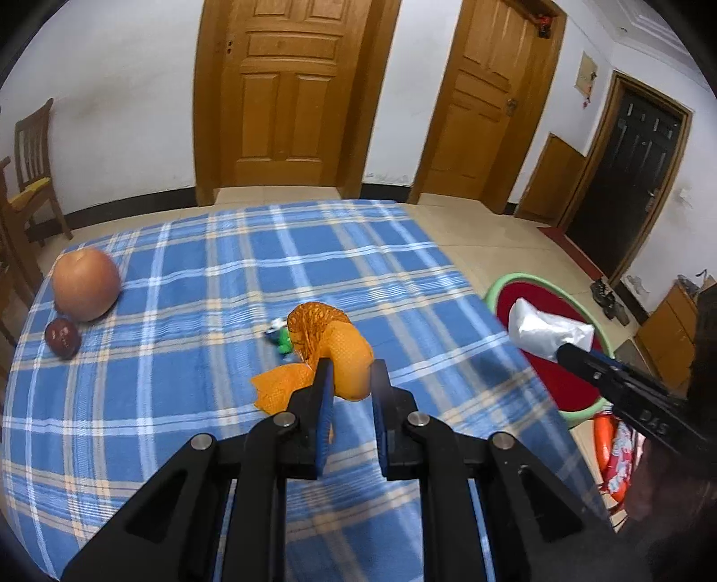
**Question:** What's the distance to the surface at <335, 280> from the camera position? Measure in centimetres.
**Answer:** Approx. 27 centimetres.

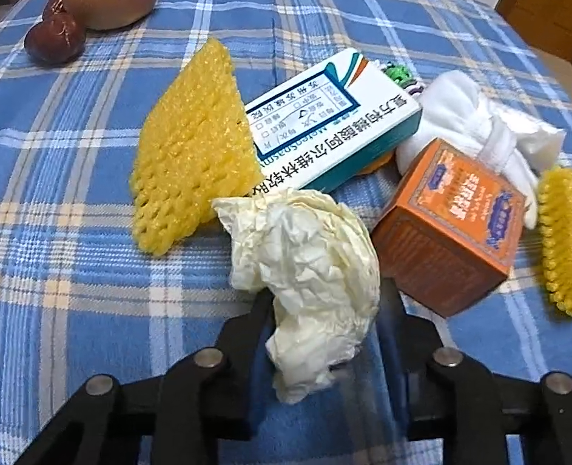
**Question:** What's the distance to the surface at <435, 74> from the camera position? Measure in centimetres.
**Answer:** Approx. 24 centimetres.

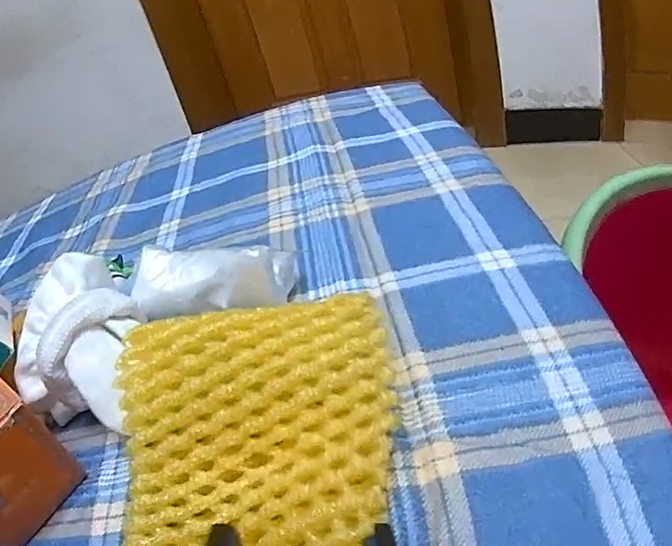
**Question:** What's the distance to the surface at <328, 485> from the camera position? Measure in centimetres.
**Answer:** Approx. 12 centimetres.

